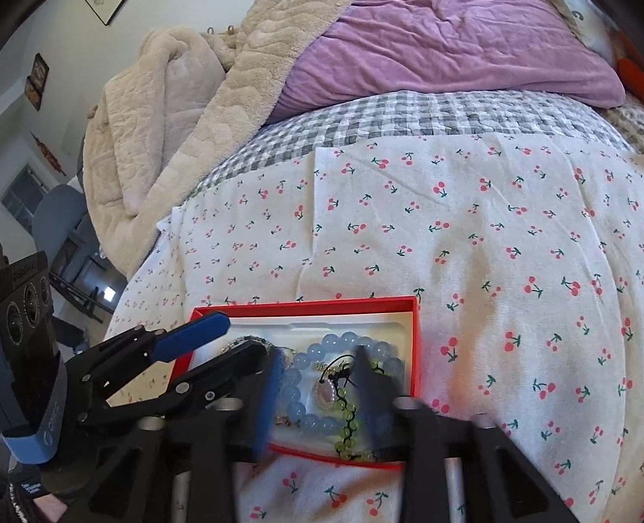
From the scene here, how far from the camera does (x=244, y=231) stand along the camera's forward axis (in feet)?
1.09

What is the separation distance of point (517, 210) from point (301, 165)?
0.24 meters

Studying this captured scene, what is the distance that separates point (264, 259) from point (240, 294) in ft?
0.15

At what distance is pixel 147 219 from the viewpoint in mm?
496

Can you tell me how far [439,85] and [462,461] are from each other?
0.50m

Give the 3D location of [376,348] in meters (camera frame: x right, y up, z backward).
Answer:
(0.031, -0.049, -0.141)

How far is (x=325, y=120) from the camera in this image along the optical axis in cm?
37.3

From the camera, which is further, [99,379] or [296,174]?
[296,174]

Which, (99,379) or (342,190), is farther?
(342,190)

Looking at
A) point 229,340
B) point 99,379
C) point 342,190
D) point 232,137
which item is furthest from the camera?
point 232,137

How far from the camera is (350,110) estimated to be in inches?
14.35

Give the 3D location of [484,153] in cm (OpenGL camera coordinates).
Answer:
(16.2, 11.3, -21.4)

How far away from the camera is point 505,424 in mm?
107

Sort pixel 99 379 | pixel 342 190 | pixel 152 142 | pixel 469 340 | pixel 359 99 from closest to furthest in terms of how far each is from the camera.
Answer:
1. pixel 99 379
2. pixel 469 340
3. pixel 342 190
4. pixel 359 99
5. pixel 152 142

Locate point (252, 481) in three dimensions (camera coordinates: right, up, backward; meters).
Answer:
(-0.052, -0.164, -0.143)

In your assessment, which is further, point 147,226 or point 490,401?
point 147,226

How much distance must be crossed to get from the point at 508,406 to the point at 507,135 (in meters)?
0.26

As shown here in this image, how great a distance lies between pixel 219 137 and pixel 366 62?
0.33 m

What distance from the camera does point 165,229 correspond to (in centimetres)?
47.2

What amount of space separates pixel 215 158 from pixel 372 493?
55.3 centimetres

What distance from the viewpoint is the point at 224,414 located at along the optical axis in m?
0.07

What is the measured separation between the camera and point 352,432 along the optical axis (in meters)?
0.12

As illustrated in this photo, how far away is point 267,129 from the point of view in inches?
20.44
